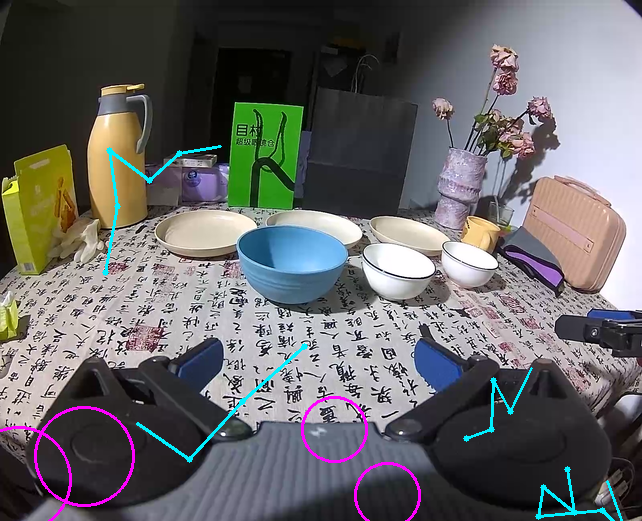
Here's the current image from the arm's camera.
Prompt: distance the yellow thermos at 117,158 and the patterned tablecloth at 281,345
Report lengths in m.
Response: ~0.513 m

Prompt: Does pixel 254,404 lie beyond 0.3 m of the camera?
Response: No

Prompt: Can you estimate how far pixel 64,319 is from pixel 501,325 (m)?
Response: ~0.655 m

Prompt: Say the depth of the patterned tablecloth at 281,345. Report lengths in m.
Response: ~0.337 m

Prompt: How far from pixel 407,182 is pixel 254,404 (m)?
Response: ~1.956 m

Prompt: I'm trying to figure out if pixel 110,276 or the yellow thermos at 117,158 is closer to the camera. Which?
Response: Pixel 110,276

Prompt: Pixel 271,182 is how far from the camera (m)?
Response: ~0.750 m

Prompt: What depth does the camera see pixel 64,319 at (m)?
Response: ~0.289 m

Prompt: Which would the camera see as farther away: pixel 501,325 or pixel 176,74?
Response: Pixel 176,74

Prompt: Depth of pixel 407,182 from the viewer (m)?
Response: ~1.954 m

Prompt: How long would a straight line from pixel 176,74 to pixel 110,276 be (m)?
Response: ~3.169 m

